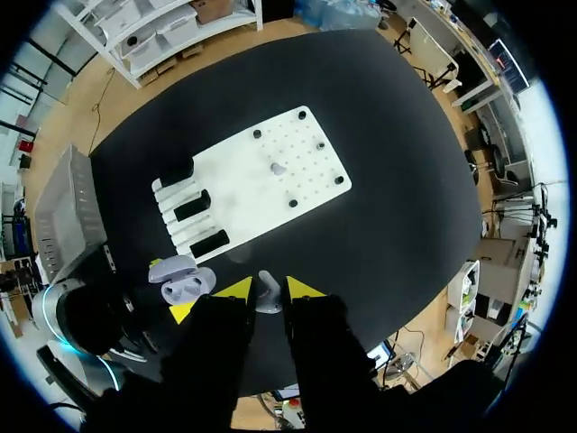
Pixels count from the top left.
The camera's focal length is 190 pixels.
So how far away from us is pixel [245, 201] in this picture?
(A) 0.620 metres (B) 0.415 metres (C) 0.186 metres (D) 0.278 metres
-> (D)
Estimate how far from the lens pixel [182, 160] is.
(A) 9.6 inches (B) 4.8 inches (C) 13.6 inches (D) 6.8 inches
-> (A)
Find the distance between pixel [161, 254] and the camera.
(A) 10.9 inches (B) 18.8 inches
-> (A)
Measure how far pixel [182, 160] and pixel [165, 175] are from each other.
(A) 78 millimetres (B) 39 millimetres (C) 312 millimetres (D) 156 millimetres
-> (B)
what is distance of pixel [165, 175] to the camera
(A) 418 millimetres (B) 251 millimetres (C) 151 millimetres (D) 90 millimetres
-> (B)
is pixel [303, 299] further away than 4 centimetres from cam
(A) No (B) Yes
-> (B)
